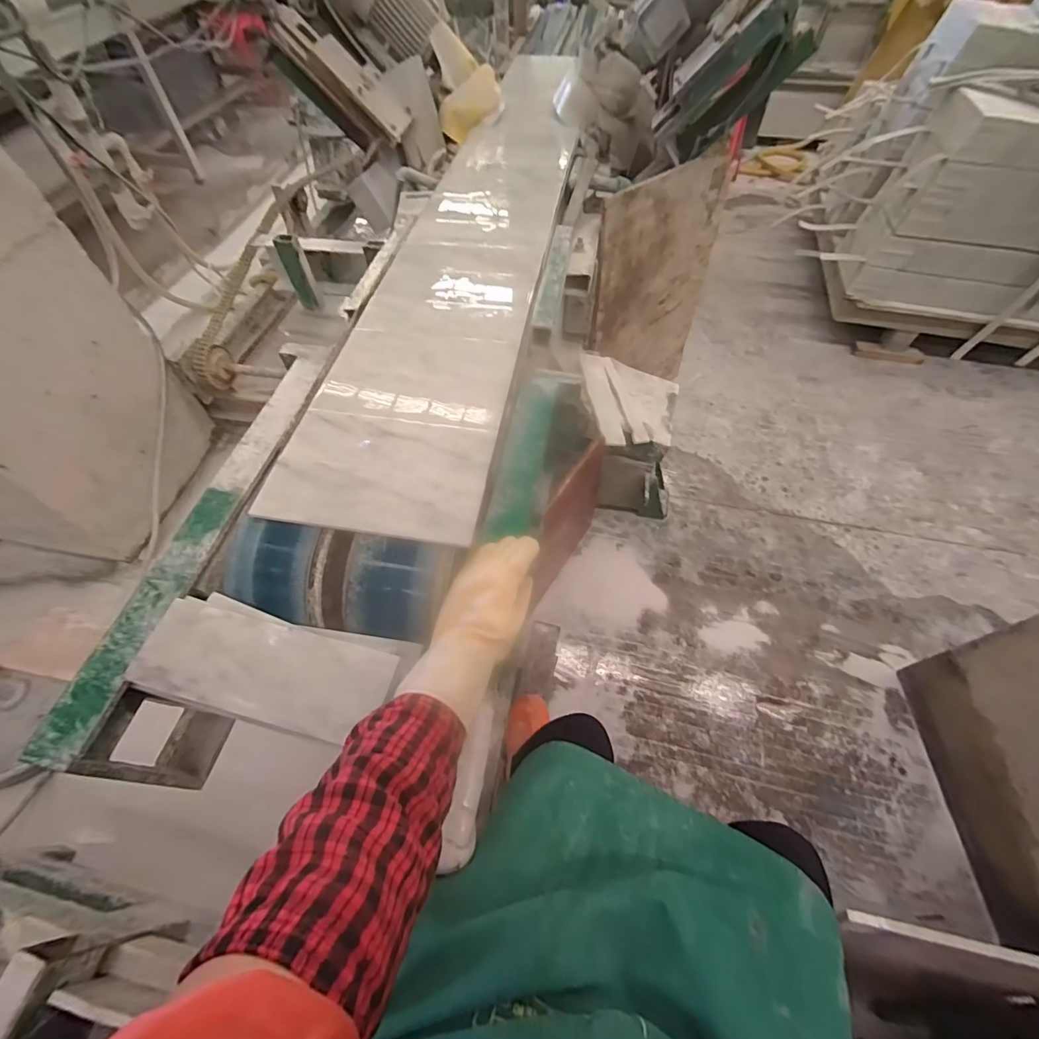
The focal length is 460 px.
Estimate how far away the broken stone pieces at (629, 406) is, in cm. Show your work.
Edges: (583, 387), (678, 387)
Real size: about 26.2 cm
Size in pixels = 678 - 583 = 95 px
Distance from the camera = focal length * real size / size in pixels = 460 * 26.2 / 95 = 126.9 cm
